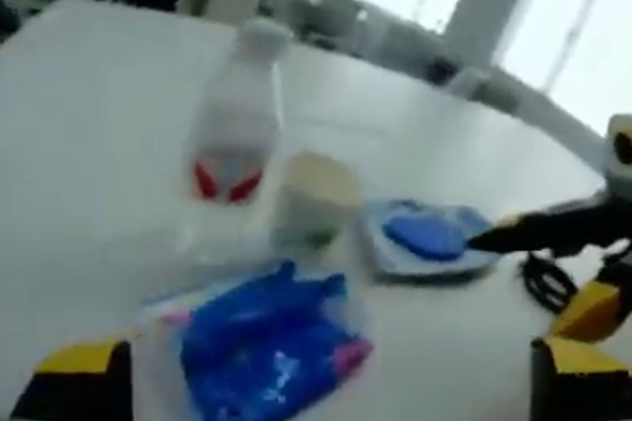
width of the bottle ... 5 cm
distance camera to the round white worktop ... 22 cm
